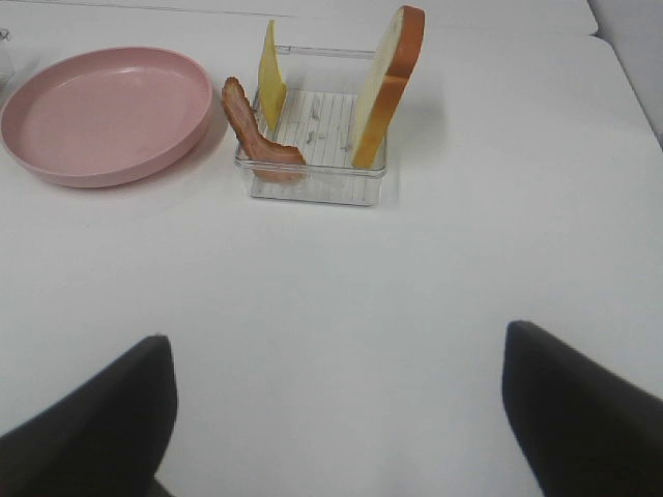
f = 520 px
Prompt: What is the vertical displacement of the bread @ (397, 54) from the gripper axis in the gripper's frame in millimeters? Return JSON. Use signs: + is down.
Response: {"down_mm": -55}

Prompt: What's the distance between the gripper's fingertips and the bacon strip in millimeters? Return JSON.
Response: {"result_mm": 361}

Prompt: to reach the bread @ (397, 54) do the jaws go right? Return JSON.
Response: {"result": true}

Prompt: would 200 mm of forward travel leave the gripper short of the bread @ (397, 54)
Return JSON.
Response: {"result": true}

